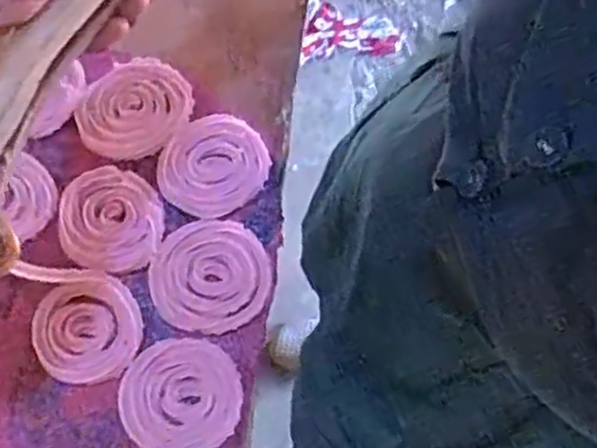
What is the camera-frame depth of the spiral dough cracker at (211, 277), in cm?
45.8
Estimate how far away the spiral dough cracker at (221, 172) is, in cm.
48.2
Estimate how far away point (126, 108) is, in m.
0.493
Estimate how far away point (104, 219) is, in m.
0.466
